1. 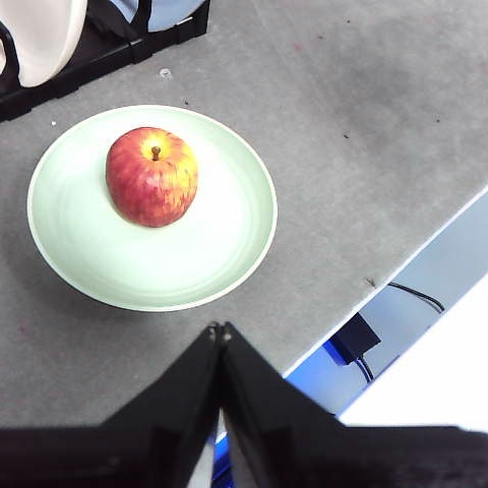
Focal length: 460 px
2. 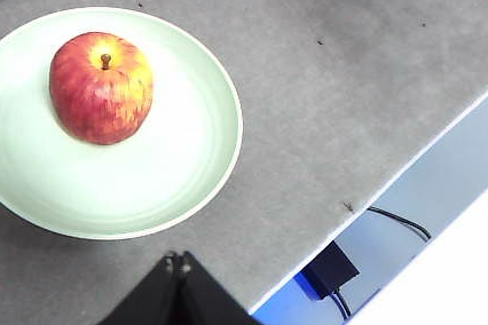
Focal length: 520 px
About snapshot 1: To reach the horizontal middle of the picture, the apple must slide right.
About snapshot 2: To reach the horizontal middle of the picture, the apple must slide right.
